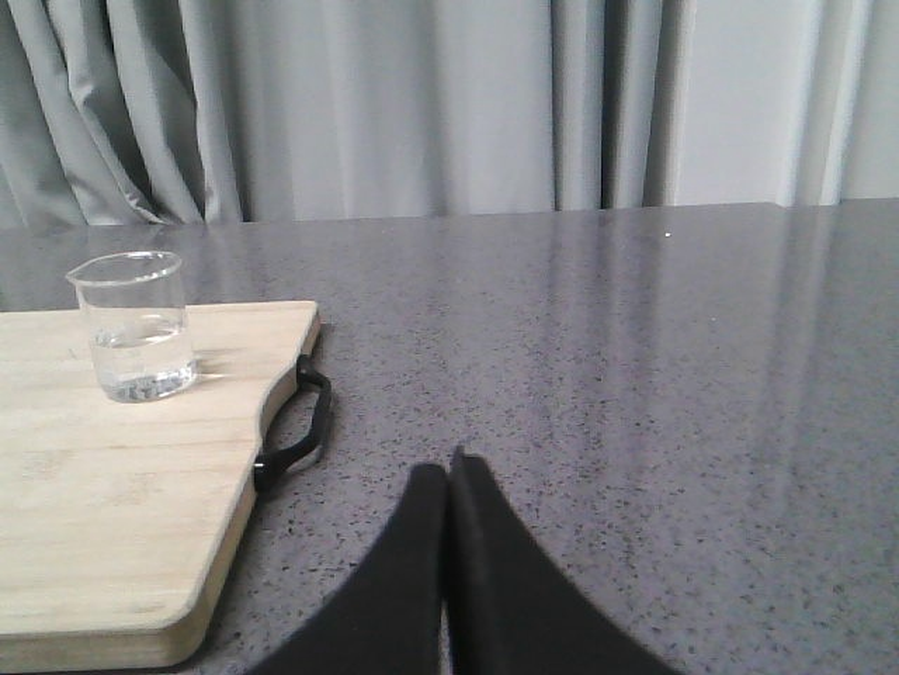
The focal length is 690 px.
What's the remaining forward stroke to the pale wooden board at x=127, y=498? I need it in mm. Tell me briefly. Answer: About 118 mm.
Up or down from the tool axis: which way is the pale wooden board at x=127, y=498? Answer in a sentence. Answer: It's down.
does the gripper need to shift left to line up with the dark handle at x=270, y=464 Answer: Yes.
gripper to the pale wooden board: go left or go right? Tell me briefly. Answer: Left, that's it.
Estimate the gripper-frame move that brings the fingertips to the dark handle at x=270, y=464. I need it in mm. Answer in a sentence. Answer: Move the gripper 74 mm to the left, 83 mm down and 147 mm forward.
